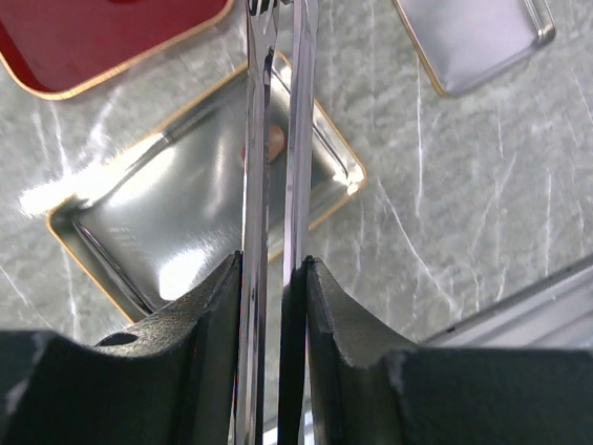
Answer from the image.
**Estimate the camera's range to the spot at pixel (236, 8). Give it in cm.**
Maybe 31 cm.

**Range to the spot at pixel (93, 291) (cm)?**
Close to 31 cm.

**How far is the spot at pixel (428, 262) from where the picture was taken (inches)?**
Roughly 14 in.

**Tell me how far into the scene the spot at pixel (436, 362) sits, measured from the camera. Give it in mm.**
Roughly 33 mm from the viewpoint.

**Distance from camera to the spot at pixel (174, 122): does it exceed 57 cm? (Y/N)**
N

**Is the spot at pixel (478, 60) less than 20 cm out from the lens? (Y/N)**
N

